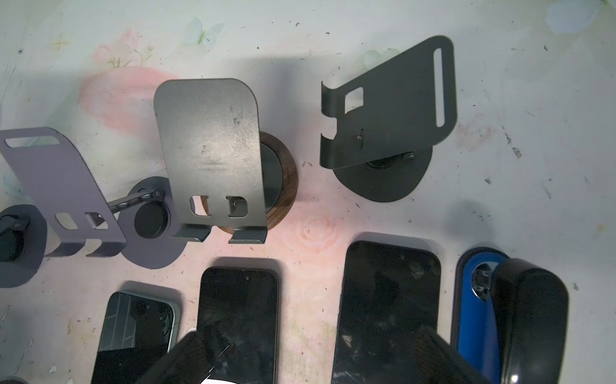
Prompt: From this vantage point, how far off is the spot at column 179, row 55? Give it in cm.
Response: 27.8 cm

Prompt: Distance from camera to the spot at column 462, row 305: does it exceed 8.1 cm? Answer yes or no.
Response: yes

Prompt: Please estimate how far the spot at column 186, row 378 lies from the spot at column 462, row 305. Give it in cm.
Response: 18.6 cm

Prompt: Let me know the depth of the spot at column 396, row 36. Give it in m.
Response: 0.243 m

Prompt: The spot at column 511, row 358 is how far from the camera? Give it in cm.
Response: 13.0 cm

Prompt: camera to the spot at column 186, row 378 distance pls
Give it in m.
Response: 0.080 m

